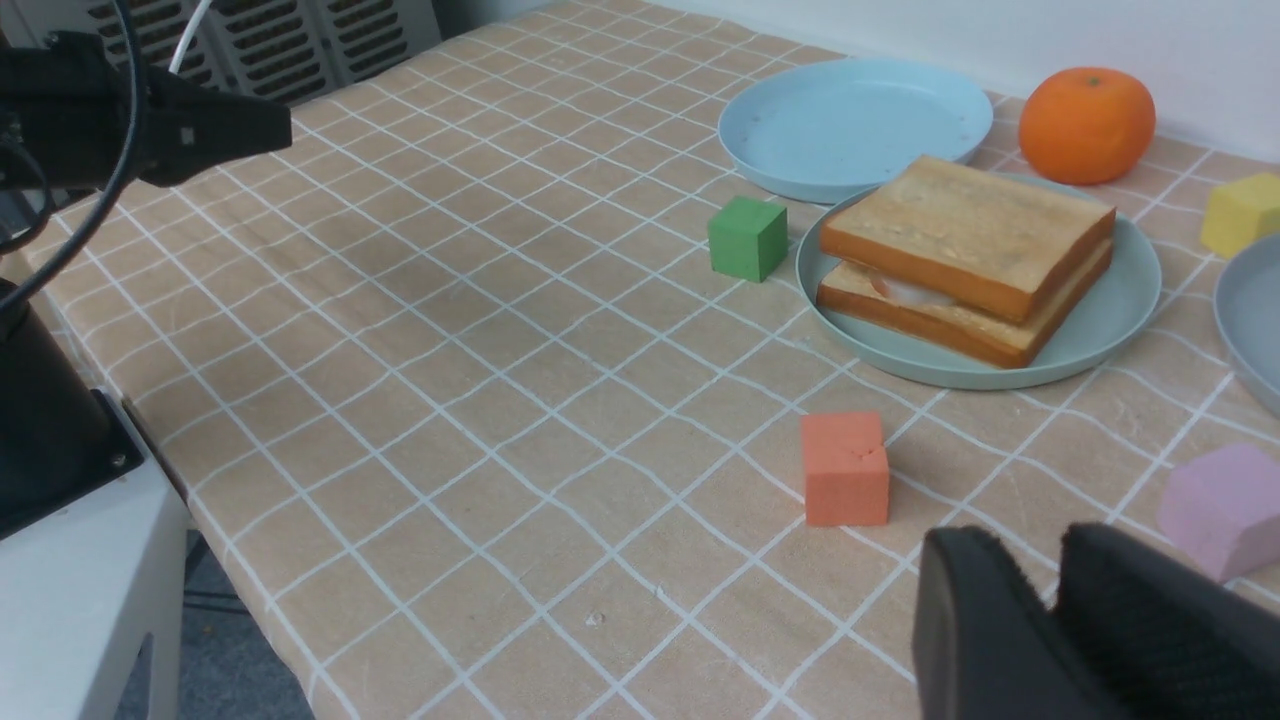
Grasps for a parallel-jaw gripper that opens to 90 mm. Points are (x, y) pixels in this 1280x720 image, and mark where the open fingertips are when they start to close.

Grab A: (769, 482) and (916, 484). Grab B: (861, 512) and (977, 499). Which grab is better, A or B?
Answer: A

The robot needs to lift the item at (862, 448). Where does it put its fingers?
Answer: [[779, 485], [906, 480]]

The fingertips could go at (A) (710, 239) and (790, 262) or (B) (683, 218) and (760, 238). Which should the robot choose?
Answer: A

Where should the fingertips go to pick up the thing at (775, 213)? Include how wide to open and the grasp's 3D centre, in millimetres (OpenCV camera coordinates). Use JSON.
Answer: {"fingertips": [[704, 276], [795, 228]], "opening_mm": 71, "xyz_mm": [55, -75, 548]}

